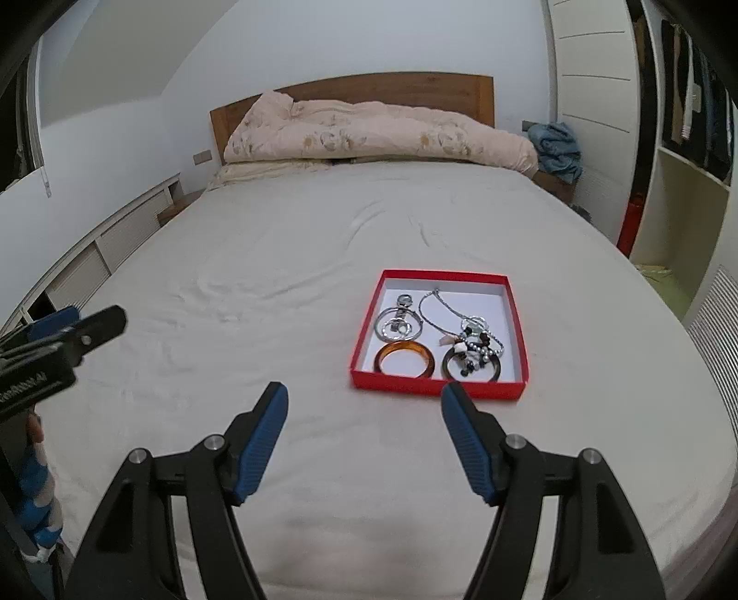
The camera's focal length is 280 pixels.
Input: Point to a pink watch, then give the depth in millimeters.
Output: I don't see a pink watch.
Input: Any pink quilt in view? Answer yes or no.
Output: yes
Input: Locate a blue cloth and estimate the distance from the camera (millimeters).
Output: [556, 146], 1149 mm
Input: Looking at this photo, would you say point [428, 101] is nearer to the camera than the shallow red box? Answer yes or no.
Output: no
